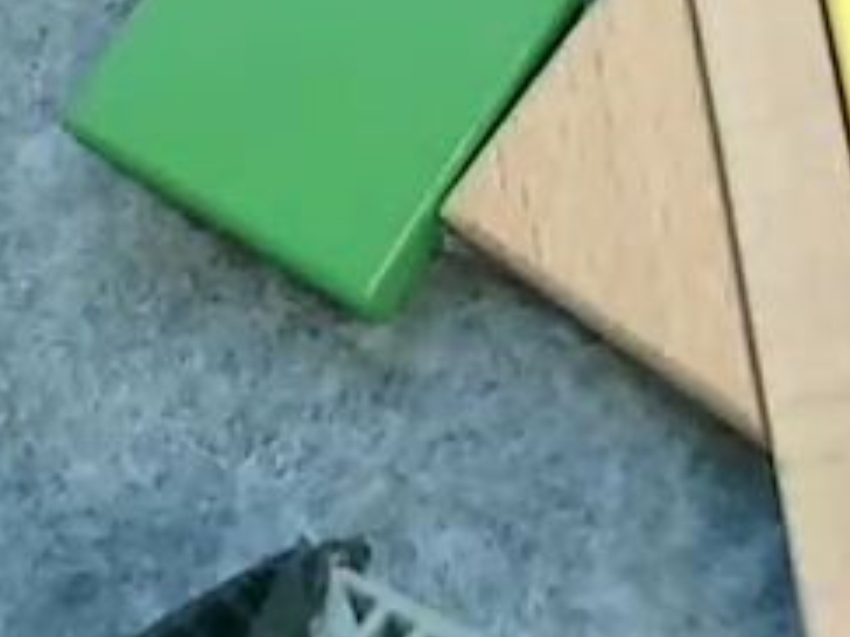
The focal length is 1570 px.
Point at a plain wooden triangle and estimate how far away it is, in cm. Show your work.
Position in the image: (638, 187)
Endpoints: (447, 222), (719, 175)
Apparent span = √((719 - 447)² + (222 - 175)²) = 276 px
Physical span ≈ 2.3 cm
Distance from the camera = focal length · physical span / apparent span = 1570 · 2.3 / 276 = 13.1 cm
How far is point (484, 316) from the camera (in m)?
0.144
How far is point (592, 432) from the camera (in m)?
0.139
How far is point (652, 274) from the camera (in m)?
0.132
